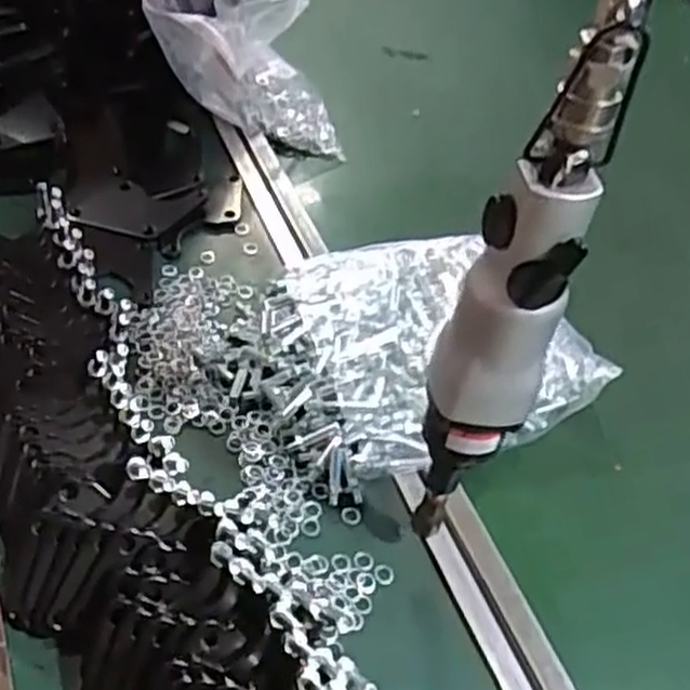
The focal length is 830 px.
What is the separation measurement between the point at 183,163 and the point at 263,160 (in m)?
0.073

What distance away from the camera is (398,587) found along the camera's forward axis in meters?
0.512

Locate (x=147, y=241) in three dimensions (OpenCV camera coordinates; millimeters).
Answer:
(-166, -84, 673)

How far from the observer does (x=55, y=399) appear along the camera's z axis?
53.0cm

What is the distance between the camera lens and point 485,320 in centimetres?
39.4

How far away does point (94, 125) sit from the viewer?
0.765m

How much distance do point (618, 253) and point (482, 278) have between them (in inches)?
23.10

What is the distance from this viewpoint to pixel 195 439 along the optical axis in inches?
22.14

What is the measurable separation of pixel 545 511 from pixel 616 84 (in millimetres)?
327

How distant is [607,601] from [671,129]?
0.705 meters

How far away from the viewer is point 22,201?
0.684 meters

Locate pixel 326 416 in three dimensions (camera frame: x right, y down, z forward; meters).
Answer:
(-0.016, 0.051, 0.567)

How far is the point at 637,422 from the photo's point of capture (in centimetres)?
62.1

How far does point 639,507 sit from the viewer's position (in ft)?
1.938

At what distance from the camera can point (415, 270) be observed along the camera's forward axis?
2.156ft

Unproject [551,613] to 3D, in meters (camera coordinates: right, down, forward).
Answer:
(0.125, 0.170, 0.535)
